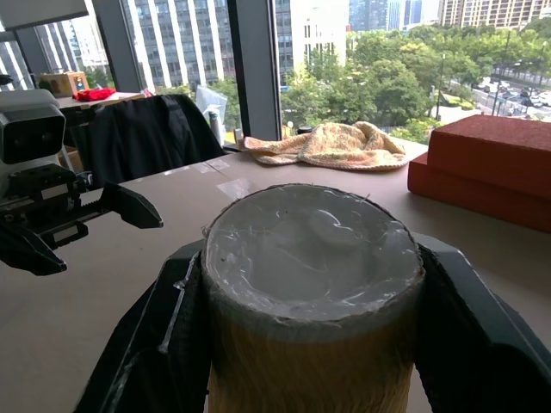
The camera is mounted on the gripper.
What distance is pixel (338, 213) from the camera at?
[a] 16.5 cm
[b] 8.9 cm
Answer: [b]
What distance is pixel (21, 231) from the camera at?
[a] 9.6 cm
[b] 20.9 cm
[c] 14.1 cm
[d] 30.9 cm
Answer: [b]
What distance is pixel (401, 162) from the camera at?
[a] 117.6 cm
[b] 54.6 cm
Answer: [b]
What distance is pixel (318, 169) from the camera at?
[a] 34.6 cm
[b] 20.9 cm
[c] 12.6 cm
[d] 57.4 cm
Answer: [d]
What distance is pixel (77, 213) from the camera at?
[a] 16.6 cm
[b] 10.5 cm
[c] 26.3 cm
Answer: [c]
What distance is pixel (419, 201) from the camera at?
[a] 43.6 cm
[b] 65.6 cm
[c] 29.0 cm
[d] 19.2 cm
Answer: [a]
